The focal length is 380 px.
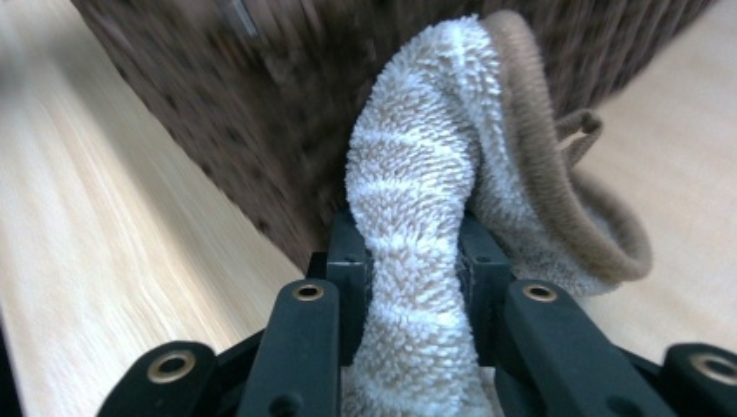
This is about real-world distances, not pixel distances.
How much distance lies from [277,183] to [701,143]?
0.208 meters

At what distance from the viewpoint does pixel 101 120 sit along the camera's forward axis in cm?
24.0

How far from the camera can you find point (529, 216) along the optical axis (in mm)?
90

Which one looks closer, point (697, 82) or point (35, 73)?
point (697, 82)

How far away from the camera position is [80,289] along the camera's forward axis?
17.3cm

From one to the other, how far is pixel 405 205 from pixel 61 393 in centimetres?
16.3

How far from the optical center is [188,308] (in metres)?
0.163

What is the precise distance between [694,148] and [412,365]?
19.8 cm

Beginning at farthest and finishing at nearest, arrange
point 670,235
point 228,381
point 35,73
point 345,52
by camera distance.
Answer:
point 35,73 > point 670,235 > point 345,52 > point 228,381

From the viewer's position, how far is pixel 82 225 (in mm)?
194

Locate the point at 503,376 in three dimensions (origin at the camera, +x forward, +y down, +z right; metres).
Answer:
(0.072, 0.032, 0.026)

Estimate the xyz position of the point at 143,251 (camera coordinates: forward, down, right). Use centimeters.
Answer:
(18.2, 2.1, -10.8)

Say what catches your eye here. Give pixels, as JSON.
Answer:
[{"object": "brown edge band", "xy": [529, 129]}]

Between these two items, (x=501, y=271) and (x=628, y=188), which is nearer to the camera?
(x=501, y=271)

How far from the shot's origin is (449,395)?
7.2cm

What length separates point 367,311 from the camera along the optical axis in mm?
80

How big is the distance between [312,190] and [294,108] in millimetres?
19

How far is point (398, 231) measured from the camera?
0.081 meters
